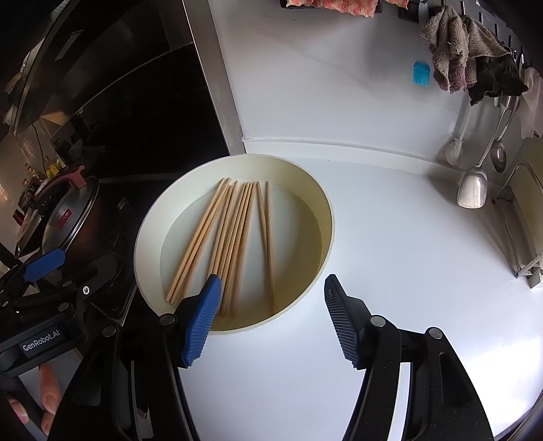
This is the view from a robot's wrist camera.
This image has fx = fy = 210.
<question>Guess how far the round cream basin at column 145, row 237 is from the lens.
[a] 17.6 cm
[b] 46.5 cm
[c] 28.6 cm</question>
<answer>[c]</answer>
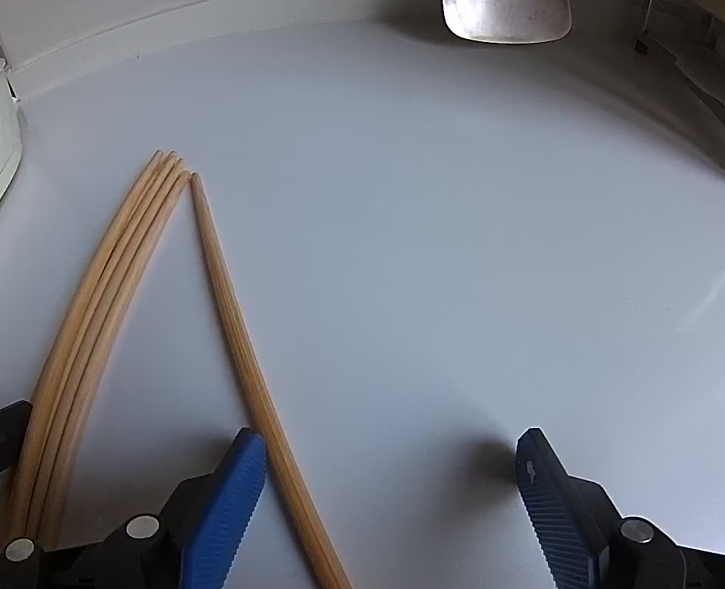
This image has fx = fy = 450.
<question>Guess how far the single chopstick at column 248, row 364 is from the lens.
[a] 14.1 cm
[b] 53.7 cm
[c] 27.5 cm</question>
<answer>[a]</answer>
